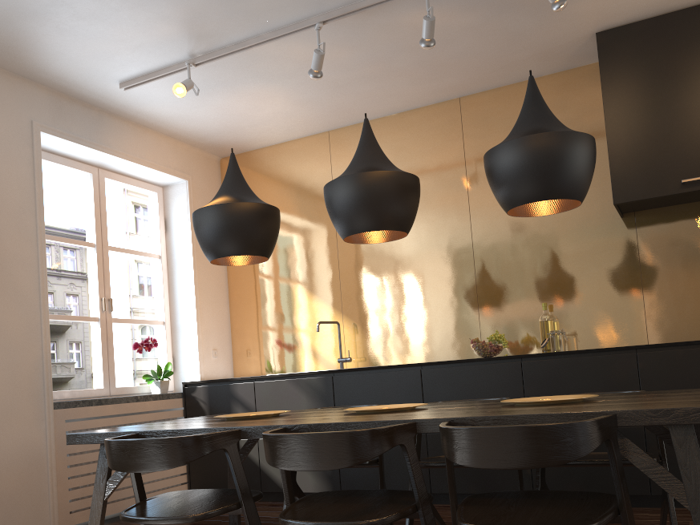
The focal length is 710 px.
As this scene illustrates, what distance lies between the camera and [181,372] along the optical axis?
554cm

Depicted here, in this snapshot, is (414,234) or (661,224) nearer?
(661,224)

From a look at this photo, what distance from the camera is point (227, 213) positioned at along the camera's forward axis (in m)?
3.16

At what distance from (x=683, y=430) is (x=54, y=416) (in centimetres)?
351

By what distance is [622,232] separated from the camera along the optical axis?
15.4ft

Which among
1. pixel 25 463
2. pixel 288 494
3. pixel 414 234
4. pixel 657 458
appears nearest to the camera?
pixel 288 494

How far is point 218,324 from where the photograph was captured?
5807 mm

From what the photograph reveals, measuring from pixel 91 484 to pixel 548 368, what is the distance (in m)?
2.92

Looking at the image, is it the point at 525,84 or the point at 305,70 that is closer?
the point at 305,70

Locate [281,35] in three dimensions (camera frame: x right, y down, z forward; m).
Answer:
(-0.39, -1.27, 4.11)

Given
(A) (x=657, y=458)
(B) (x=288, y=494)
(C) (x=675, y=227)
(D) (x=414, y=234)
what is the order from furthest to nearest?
(D) (x=414, y=234) → (C) (x=675, y=227) → (A) (x=657, y=458) → (B) (x=288, y=494)

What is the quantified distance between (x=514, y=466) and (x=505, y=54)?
3.41 m

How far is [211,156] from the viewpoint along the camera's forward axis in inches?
239

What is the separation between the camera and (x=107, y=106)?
490 cm

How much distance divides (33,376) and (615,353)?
3356 mm

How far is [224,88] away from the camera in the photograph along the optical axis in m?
4.79

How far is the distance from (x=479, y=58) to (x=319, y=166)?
1.60 meters

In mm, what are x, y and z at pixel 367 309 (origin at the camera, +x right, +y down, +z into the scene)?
(134, 363, 5420)

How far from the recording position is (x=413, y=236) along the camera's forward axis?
5.32m

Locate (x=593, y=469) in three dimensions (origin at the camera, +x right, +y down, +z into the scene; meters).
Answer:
(1.37, 1.16, 3.93)

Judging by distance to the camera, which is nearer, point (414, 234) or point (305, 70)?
point (305, 70)

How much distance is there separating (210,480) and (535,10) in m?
3.73

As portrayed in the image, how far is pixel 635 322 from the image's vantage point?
4.59 metres
